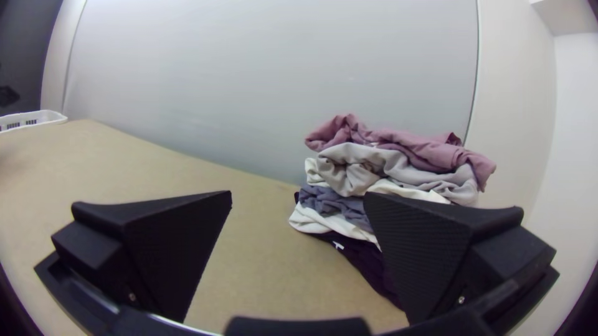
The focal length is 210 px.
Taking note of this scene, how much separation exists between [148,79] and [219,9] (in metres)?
0.334

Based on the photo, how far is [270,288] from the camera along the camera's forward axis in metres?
0.214

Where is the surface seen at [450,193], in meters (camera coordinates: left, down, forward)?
(-0.171, 0.058, 0.195)

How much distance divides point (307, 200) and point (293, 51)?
1.333 ft

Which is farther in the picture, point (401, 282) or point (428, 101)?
point (428, 101)

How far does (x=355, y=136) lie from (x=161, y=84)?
24.74 inches

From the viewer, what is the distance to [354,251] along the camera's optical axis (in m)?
0.285

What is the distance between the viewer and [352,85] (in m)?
0.581

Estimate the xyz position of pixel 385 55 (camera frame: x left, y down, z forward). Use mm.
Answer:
(-255, -258, 562)

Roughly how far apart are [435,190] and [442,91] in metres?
0.536

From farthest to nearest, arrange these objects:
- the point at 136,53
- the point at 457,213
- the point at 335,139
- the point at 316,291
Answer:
the point at 136,53 → the point at 335,139 → the point at 316,291 → the point at 457,213

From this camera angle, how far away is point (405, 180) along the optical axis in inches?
9.71

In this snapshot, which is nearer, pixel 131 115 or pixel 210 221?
pixel 210 221

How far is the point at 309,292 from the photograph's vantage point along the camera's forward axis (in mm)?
219

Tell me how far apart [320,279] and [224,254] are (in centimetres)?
13.5

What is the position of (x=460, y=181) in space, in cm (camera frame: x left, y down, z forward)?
(-18.5, 4.5, 19.3)

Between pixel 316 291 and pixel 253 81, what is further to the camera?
pixel 253 81

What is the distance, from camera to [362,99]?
1.928 ft

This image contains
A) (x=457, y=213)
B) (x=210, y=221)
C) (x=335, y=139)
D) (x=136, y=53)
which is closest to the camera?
(x=457, y=213)

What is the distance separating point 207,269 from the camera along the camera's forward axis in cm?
21.4

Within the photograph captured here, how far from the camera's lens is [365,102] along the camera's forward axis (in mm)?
589

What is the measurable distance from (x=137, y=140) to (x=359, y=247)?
27.52 inches

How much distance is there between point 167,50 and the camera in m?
0.556
